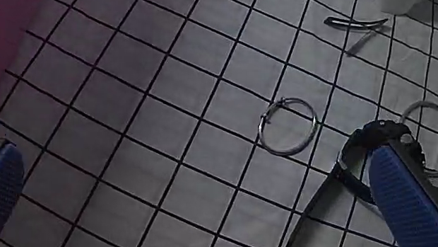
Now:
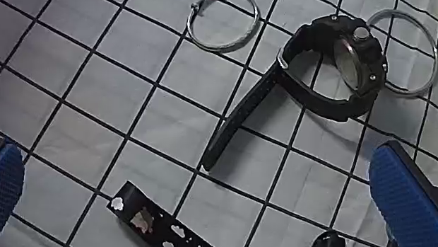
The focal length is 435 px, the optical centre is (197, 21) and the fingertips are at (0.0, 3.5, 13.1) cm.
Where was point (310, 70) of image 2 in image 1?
[359, 163]
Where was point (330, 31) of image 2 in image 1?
[379, 135]
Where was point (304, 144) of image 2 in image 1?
[358, 225]
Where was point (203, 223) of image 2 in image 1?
out of view
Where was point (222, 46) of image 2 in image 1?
[288, 149]
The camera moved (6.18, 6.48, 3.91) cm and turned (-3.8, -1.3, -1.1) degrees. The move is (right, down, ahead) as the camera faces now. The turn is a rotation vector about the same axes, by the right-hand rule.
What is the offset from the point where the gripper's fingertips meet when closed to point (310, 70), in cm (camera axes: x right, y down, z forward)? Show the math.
In image 1: (359, 163)
Lens distortion: too large to triangulate
Depth ≈ 29.8 cm
Right of the camera ≈ 7.9 cm
Down from the camera ≈ 3.5 cm
From the fingertips = (right, down, depth) − fingertips = (7.9, 3.5, 29.8) − (0.0, 3.5, 13.1) = (7.9, 0.0, 16.7) cm
Is that point where the fingertips would close? no
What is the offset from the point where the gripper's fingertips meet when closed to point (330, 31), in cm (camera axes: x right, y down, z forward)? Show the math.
In image 1: (379, 135)
Lens distortion: too large to triangulate
Depth ≈ 28.2 cm
Right of the camera ≈ 8.9 cm
Down from the camera ≈ 0.7 cm
From the fingertips = (right, down, depth) − fingertips = (8.9, 0.7, 28.2) − (0.0, 3.5, 13.1) = (8.9, -2.8, 15.1) cm
Is that point where the fingertips would close? no
